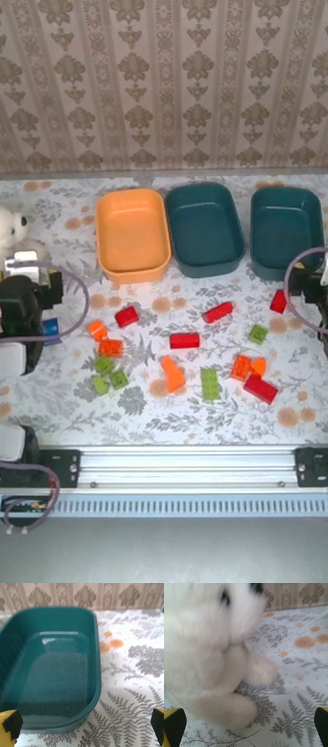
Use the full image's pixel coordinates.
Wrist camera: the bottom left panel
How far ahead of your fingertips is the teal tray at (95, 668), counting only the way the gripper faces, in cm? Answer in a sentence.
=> The teal tray at (95, 668) lies ahead of the gripper tips, along the gripper axis, by 8.5 centimetres.
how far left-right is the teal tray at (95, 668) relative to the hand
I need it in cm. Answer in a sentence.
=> Measured left/right from the fingertips, the teal tray at (95, 668) sits 1.2 centimetres right.
